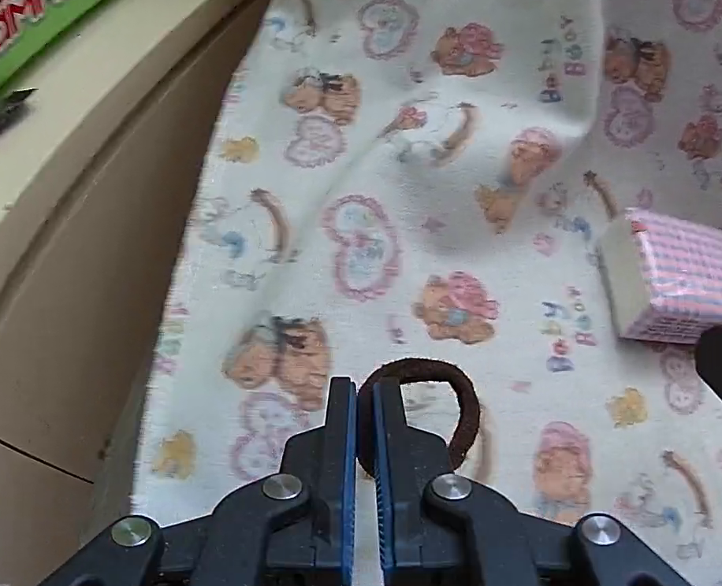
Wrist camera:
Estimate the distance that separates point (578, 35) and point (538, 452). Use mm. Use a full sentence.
From point (578, 35) to point (538, 452) it is 167 mm.

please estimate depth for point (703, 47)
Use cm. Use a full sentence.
The range from the camera to point (703, 47) is 15.8 cm.

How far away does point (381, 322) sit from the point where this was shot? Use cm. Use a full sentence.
Measured from the camera, point (381, 322) is 16.7 cm away.

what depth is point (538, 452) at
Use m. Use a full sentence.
The depth of point (538, 452) is 0.154 m.

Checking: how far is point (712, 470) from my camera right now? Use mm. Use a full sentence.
The depth of point (712, 470) is 152 mm.

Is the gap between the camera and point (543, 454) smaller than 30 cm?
yes

